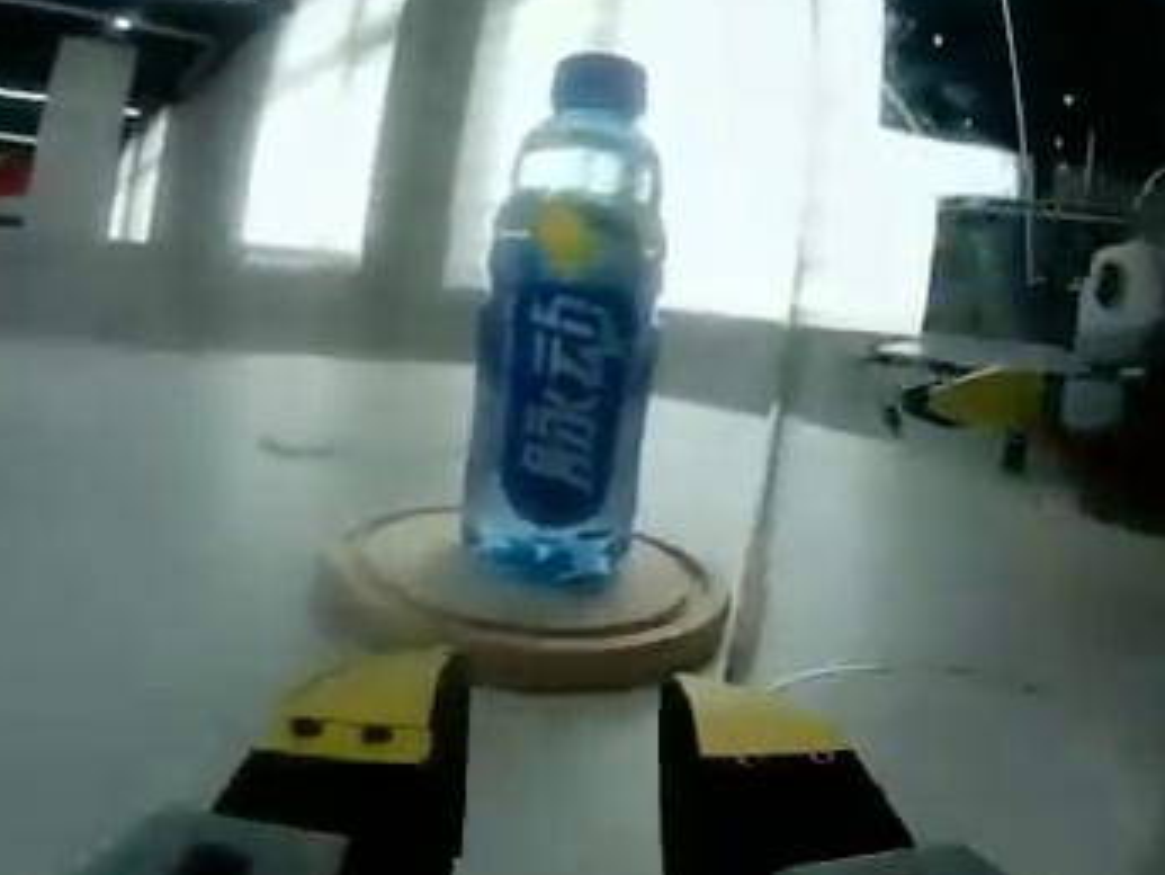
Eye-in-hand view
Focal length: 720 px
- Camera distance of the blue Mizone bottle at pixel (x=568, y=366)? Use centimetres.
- Somewhere near 26.0 centimetres.
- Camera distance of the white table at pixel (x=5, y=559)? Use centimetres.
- Somewhere near 21.6 centimetres.
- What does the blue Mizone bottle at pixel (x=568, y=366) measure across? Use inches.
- My estimate is 2.6 inches.
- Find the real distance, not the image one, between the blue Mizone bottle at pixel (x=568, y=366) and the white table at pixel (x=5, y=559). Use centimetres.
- 25.6 centimetres
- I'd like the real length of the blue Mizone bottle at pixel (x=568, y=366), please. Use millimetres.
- I'd say 207 millimetres.
